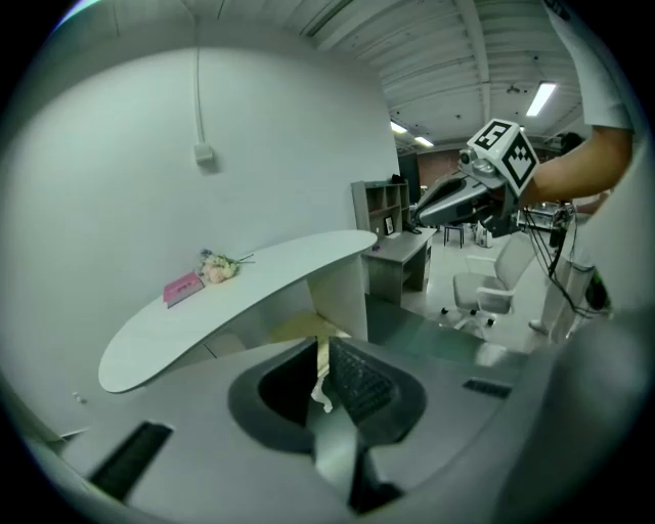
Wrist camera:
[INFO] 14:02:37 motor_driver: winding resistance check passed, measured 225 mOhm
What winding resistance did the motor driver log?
225 mOhm
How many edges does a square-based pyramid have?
Eight
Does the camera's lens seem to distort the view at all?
Yes, it's a fisheye-style view with bent lines and dark corners.
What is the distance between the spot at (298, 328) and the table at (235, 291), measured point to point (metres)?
0.419 meters
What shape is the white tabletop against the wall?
Long, rounded and curved
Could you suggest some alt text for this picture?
A wide-angle gripper view of an office with a bouquet on a white table and a person's arm holding a device with black-and-white markers.
